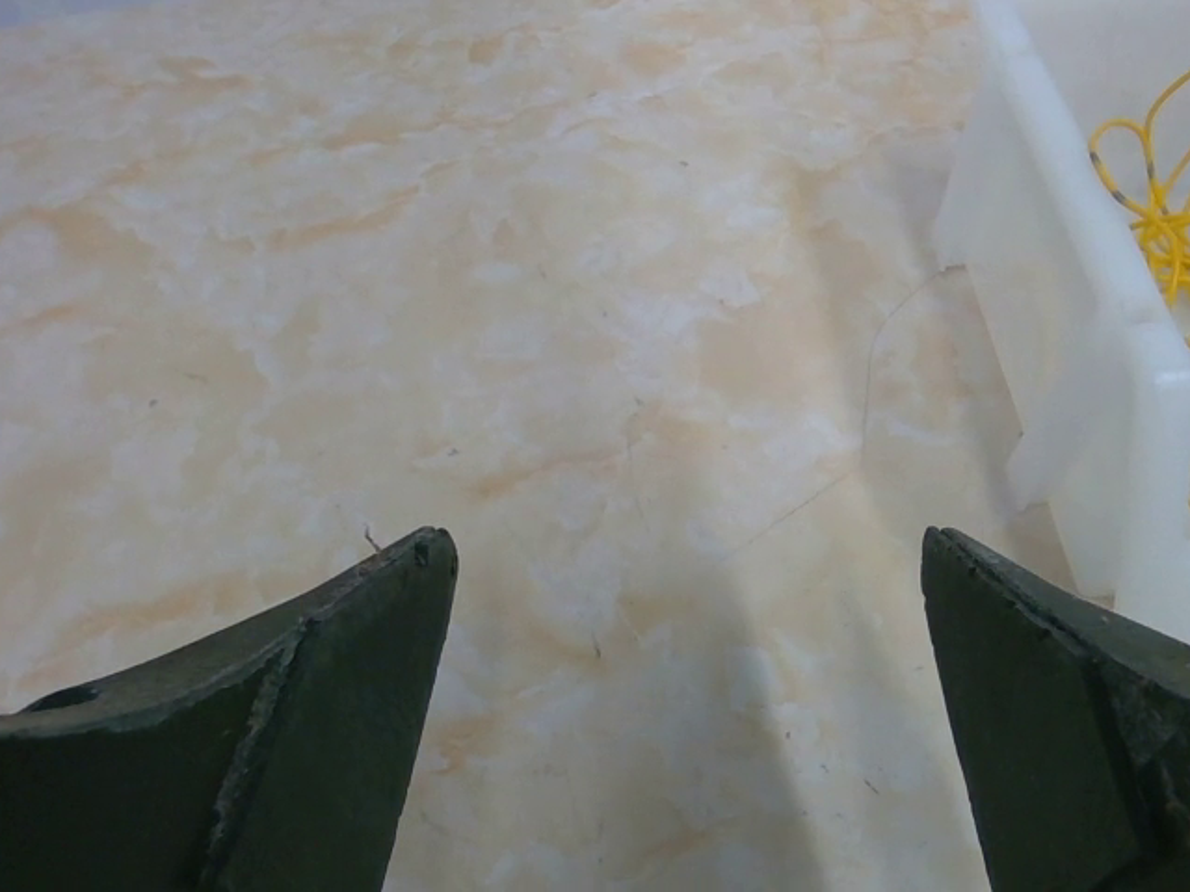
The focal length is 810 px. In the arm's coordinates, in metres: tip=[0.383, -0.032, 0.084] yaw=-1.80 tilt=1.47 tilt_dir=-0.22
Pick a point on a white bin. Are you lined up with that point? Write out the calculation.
White bin: pixel (1084, 56)
Going straight down, the gripper lands at: (705, 671)
Gap right in the image ≈ 0.116 m
Gap up in the image ≈ 0.155 m
Image right, in the arm's axes = (cos(yaw), sin(yaw)) = (cos(-1.80), sin(-1.80)) = (-0.227, -0.974)
Image up, in the arm's axes = (-sin(yaw), cos(yaw)) = (0.974, -0.227)
Move = gap right × image right + gap up × image up = 0.116 × (-0.227, -0.974) + 0.155 × (0.974, -0.227) = (0.125, -0.148) m
Goal = tip + move = (0.383, -0.032) + (0.125, -0.148) = (0.508, -0.180) m
Distance to move = √(0.125² + (-0.148)²) = 0.194 m
Lined up (within 0.02 m)? 0.194 ≥ 0.02, so no
